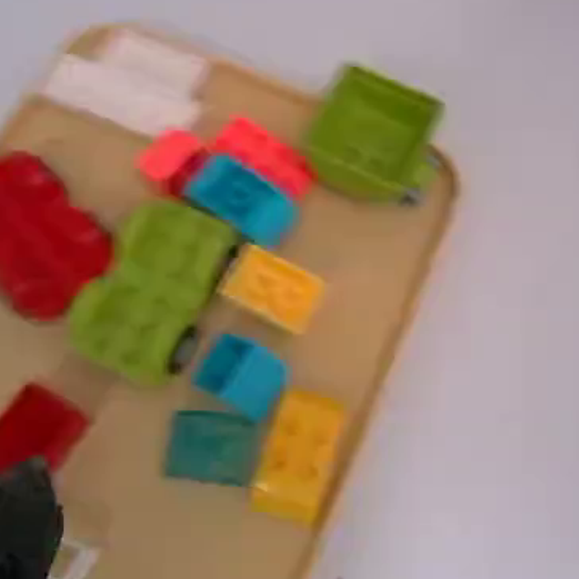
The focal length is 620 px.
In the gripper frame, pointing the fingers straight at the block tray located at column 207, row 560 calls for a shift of 3 in left and 7 in down.
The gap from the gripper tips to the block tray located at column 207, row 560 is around 10 in.
